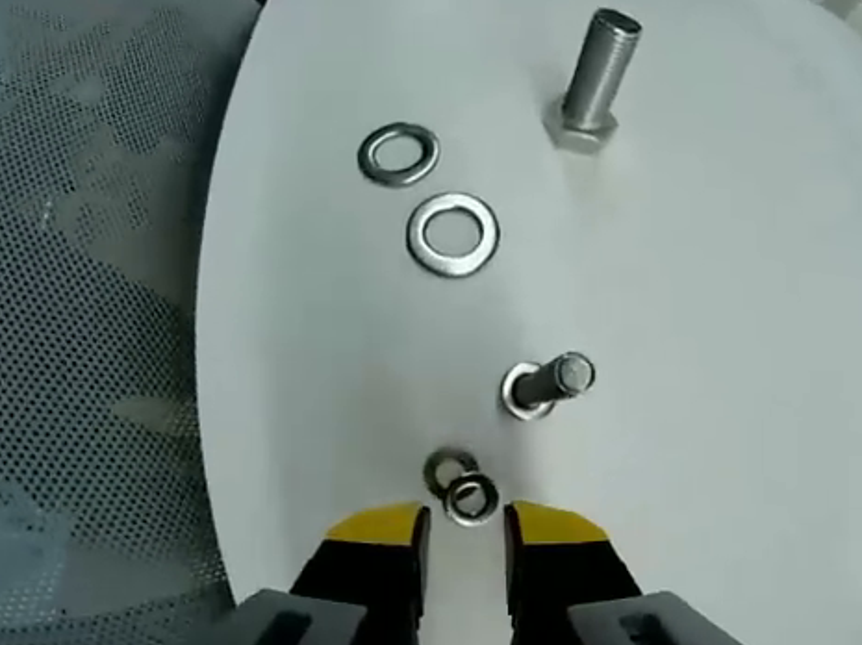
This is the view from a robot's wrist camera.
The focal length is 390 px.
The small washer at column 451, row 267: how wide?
Roughly 0.036 meters.
